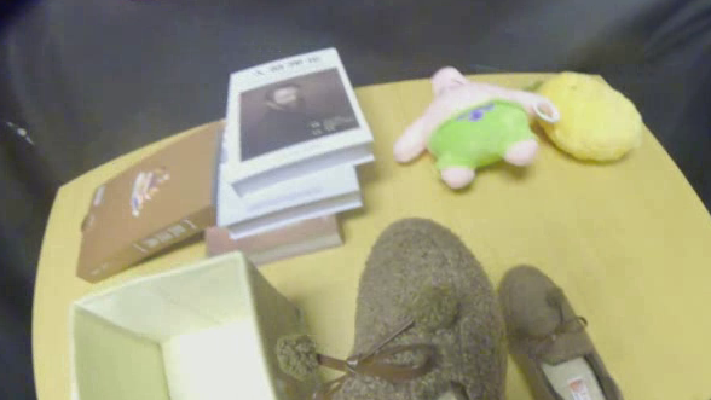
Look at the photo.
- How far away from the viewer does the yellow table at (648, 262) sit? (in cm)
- 42.6 cm
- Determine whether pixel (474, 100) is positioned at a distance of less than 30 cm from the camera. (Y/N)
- N
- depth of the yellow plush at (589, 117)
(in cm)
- 50.3 cm
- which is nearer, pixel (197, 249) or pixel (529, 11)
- pixel (197, 249)
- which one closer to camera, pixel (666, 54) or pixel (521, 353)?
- pixel (521, 353)
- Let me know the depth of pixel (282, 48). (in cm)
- 76.5 cm
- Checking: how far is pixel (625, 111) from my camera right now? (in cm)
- 49.2 cm
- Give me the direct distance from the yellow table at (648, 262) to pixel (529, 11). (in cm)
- 63.8 cm
